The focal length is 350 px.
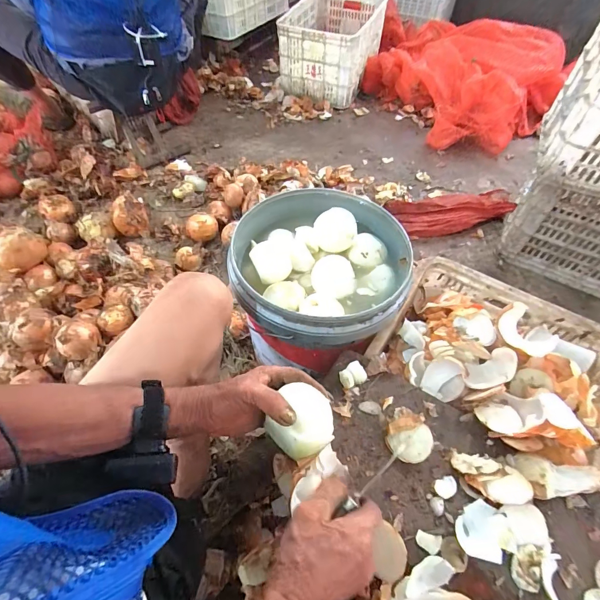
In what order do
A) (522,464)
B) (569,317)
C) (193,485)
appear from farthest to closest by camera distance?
(569,317)
(193,485)
(522,464)

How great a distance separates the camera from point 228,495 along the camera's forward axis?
59.6cm

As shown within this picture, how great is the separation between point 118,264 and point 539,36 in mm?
1764

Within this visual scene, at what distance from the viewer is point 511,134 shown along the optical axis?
1.333 metres

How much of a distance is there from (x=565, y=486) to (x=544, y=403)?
0.099 m

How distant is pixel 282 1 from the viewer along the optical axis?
1.735 m

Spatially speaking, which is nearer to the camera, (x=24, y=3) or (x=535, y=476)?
(x=535, y=476)

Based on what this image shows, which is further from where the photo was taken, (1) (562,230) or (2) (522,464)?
(1) (562,230)

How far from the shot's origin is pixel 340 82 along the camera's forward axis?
1.471 meters

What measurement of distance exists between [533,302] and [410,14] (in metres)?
1.844

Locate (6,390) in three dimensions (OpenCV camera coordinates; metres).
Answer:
(-0.275, 0.084, 0.323)

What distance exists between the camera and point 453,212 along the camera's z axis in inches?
43.20

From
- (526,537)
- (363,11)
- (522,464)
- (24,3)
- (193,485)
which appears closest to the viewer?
(526,537)

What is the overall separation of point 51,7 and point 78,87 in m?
0.184

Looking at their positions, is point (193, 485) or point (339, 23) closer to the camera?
point (193, 485)

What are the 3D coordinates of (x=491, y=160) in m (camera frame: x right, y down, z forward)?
(0.700, -0.511, 1.284)

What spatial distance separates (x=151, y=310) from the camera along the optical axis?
443mm

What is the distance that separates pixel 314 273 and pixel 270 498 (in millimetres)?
434

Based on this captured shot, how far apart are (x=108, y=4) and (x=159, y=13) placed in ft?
0.471

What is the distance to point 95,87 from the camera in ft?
3.234

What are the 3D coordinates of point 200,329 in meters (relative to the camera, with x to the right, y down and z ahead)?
(-0.129, 0.038, 0.451)

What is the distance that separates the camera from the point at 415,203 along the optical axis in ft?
3.729

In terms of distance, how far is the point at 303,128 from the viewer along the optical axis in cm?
144.2
